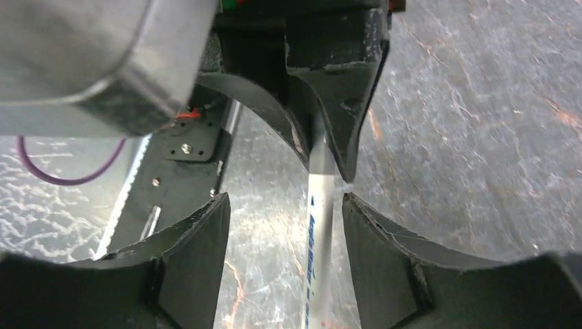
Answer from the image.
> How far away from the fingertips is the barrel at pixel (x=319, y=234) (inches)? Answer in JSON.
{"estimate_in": 1}
